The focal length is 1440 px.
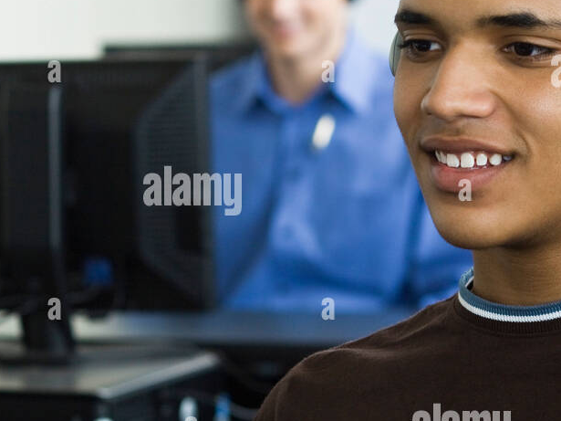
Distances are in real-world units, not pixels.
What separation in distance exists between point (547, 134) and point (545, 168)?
0.09ft

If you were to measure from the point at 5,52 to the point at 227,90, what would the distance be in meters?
1.15

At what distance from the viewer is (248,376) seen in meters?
2.36

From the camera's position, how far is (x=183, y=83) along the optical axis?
7.11 ft

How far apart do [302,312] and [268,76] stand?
2.95 feet

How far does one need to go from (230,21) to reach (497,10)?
4081 millimetres

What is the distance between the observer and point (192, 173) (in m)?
2.16

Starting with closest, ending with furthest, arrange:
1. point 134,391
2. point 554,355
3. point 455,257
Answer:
point 554,355 → point 134,391 → point 455,257

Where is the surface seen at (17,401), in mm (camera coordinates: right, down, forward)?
(-365, 265, 1985)

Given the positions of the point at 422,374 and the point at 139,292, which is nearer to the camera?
the point at 422,374

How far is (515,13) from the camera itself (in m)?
1.12

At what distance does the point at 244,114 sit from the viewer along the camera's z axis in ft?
11.0

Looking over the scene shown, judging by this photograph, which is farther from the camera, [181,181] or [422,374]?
[181,181]

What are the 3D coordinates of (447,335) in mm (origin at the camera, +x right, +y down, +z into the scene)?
(136, 102, 1191)

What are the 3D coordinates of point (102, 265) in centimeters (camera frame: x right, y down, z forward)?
(-27, 8, 220)

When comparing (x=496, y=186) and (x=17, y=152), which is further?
(x=17, y=152)

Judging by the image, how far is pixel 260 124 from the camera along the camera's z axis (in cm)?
333

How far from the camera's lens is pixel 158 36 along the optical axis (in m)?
4.83

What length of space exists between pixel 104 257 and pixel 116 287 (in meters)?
0.05

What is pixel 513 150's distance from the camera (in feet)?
3.74

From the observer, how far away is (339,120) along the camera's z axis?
3258 mm

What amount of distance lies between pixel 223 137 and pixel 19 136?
126 cm

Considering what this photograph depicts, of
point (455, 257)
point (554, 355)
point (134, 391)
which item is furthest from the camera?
point (455, 257)
